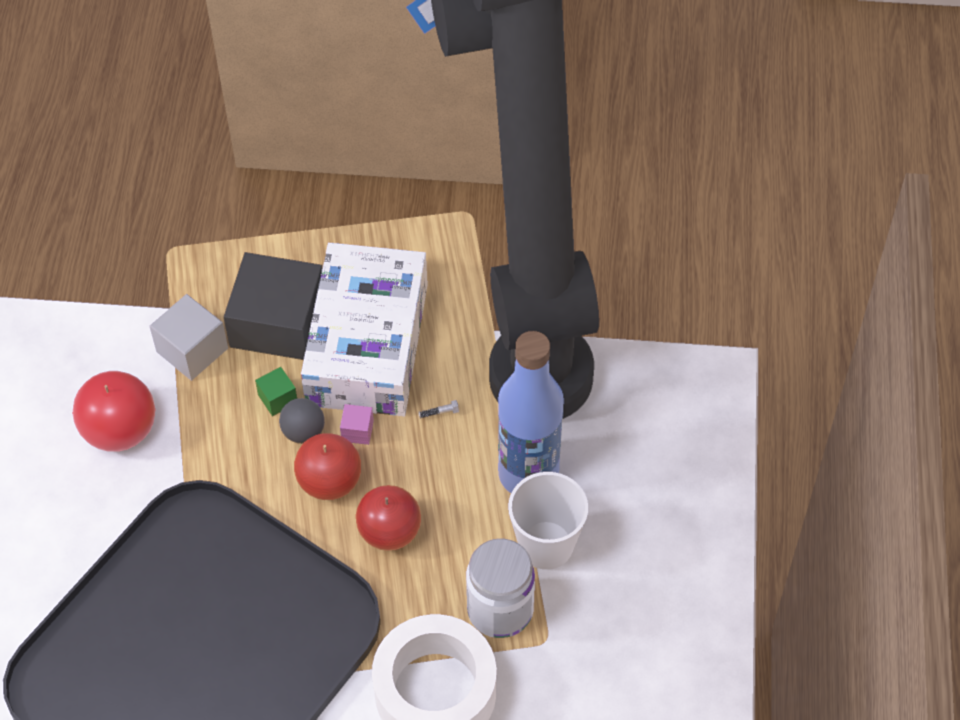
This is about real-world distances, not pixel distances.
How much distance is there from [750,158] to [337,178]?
637mm

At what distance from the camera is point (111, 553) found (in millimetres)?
1867

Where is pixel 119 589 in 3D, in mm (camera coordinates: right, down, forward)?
(-342, 218, 1853)

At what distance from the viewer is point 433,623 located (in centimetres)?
178.4

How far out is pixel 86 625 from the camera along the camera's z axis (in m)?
1.833

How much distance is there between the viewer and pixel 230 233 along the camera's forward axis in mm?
2942

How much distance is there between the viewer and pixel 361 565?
1868mm

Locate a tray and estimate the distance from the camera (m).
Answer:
(198,621), 1.835 m

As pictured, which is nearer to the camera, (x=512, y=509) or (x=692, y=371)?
(x=512, y=509)

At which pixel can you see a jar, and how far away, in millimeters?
(500, 588), 1751 millimeters

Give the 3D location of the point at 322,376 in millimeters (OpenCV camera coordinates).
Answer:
(-154, 16, 1910)

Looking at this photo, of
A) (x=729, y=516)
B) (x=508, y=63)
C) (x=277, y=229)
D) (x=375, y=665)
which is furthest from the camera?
(x=277, y=229)

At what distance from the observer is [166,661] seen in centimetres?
181.4

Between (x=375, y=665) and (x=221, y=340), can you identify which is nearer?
(x=375, y=665)

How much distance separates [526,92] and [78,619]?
0.654 meters

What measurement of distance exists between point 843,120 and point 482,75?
2.070ft

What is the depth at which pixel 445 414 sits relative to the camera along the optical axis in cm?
195.7

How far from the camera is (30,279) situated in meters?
2.900

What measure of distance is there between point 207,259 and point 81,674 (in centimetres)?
47.7
